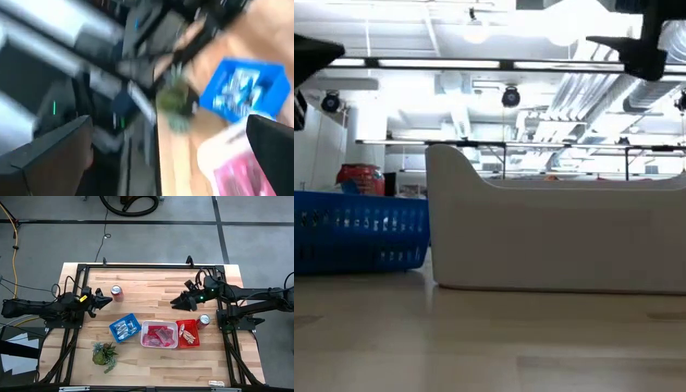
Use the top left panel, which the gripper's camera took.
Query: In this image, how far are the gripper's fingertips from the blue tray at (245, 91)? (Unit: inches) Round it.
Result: 13 inches.
